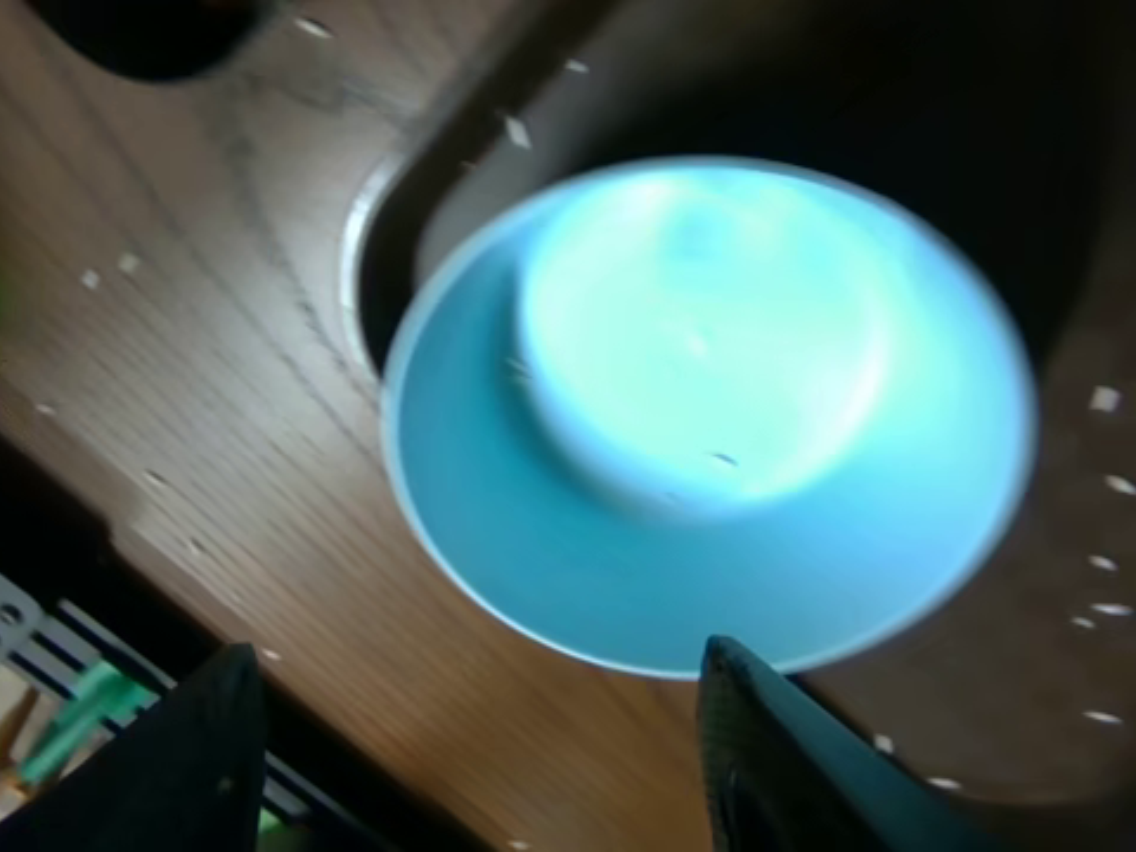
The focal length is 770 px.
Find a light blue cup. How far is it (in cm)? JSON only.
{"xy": [713, 405], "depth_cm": 20.1}
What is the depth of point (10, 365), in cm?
24.3
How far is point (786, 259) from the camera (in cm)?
17.7
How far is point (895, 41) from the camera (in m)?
0.152
